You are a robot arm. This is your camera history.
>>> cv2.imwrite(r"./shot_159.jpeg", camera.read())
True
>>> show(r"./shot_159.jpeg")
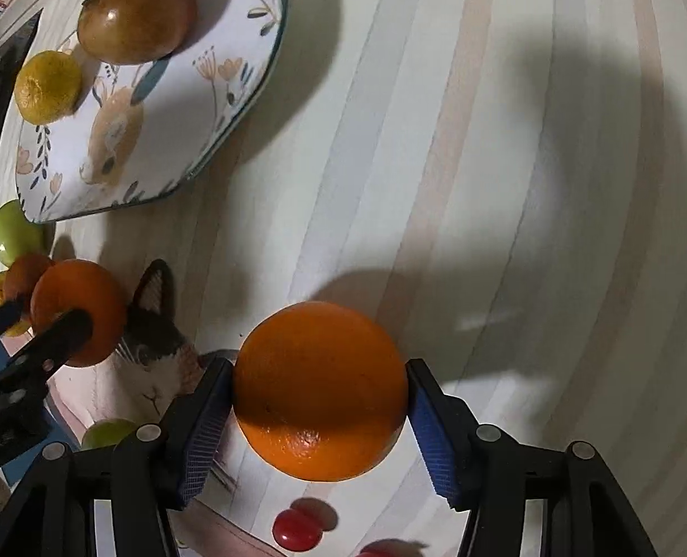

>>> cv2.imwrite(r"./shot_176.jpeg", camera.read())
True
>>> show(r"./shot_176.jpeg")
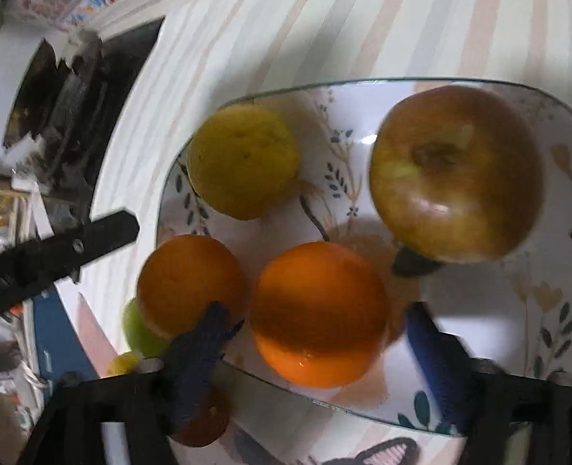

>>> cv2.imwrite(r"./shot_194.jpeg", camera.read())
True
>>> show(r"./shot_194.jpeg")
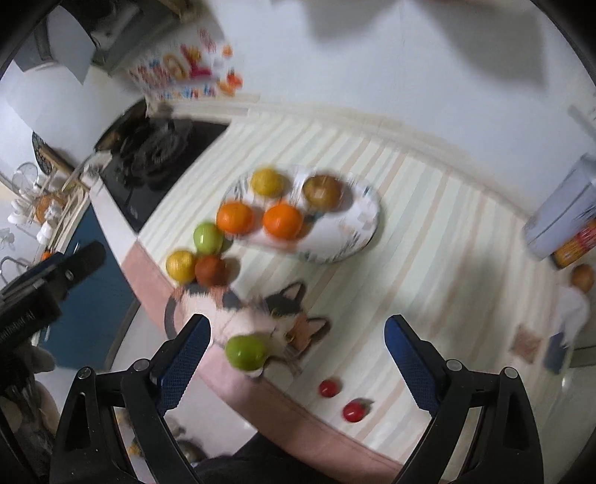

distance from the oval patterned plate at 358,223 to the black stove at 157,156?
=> around 24.5 inches
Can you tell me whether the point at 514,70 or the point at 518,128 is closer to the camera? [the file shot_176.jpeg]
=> the point at 518,128
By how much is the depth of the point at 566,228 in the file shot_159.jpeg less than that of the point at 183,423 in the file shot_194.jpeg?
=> 34.2 inches
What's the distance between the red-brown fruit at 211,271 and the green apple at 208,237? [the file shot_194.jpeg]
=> around 2.4 inches
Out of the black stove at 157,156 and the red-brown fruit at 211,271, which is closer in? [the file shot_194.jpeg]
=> the red-brown fruit
